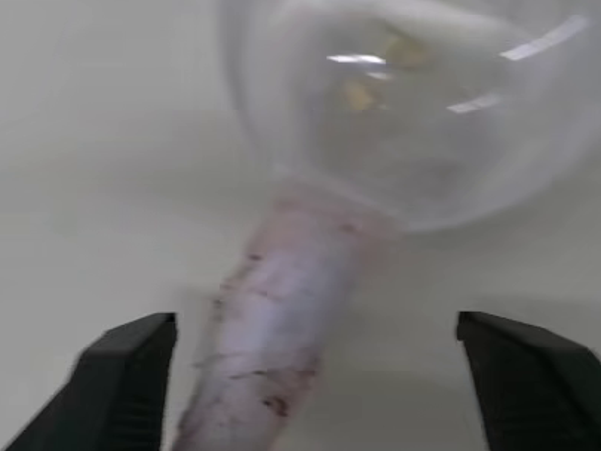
point (306, 336) depth value (inches) = 3.7
less depth (point (342, 293) vs point (566, 374)) = point (566, 374)
distance point (342, 293) to point (359, 214) (inches) = 0.7
estimated 3D distance, point (306, 336) to point (319, 229) (inches) = 0.7
closer to viewer point (359, 214) vs point (244, 379) = point (244, 379)
point (103, 341) to point (244, 379) straight line (inches) = 0.9
depth reading for point (319, 229) (inches) = 3.9
